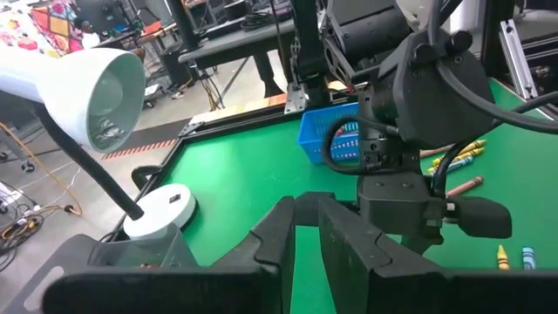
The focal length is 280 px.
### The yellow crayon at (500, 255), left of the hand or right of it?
right

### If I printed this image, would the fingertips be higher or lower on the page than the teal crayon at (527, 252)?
higher

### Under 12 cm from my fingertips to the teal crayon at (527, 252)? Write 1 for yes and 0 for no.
0

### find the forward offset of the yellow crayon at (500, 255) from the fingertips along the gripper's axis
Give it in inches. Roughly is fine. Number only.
5

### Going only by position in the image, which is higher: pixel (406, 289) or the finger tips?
the finger tips

